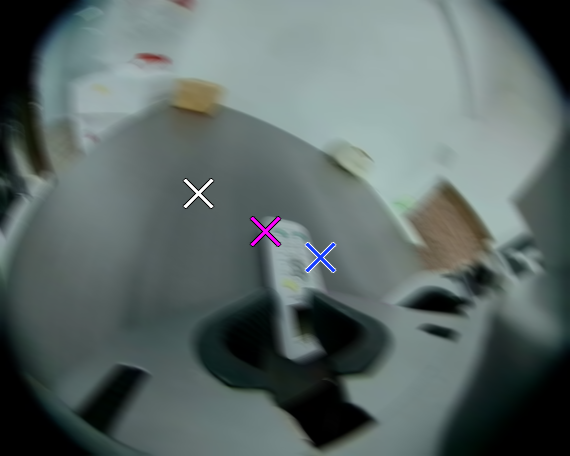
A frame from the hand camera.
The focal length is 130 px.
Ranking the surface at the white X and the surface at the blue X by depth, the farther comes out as the surface at the blue X.
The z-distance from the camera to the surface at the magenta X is 13 centimetres.
